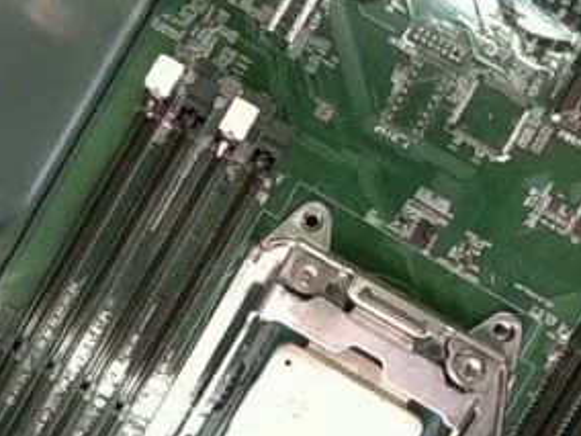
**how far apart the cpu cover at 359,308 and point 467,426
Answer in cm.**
Approx. 4.2 centimetres.

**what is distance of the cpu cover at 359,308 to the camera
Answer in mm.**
Approx. 206 millimetres.

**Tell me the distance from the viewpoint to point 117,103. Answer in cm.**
Approx. 20.3 centimetres.

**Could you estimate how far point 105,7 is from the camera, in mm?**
Approx. 172 millimetres.

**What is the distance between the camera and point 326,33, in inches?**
Approx. 8.2 inches.

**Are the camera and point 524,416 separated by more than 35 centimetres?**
No.

